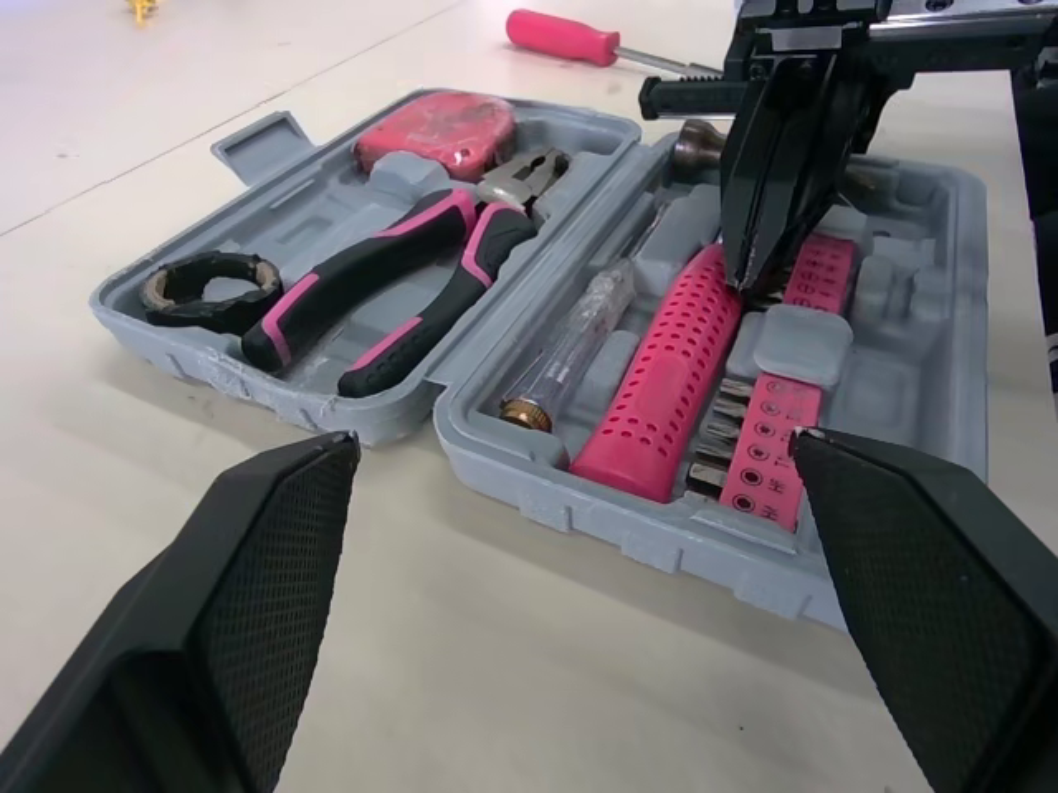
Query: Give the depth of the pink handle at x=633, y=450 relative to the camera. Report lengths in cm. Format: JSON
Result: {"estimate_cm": 14.8}
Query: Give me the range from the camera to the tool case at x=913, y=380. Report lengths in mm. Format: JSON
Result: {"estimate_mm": 175}
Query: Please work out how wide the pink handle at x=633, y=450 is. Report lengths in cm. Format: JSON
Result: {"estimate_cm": 2.1}
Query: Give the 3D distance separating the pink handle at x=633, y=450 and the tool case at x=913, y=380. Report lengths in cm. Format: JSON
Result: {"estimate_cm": 8.8}
